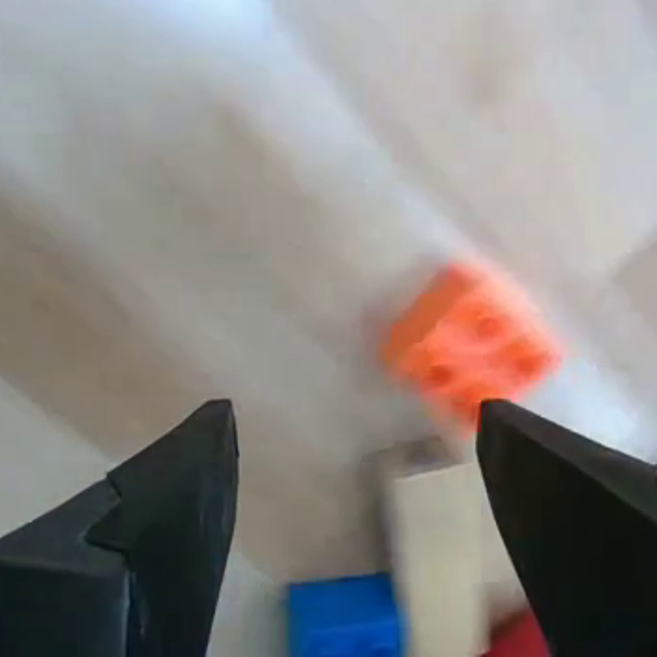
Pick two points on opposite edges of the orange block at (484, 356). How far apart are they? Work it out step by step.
Actual size ≈ 3.8 cm
Opposite edges: (418, 296), (526, 394)
Apparent size = √((526 − 418)² + (394 − 296)²) = 146 px
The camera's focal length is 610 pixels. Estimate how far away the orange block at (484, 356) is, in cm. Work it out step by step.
Depth = focal length × actual size / apparent size = 610 × 3.8 / 146 = 15.9 cm
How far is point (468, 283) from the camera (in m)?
0.154
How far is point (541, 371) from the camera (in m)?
0.159
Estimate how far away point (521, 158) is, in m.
0.151
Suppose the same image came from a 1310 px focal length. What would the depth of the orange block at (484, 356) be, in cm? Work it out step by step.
Depth = focal length × actual size / apparent size = 1310 × 3.8 / 146 = 34.1 cm
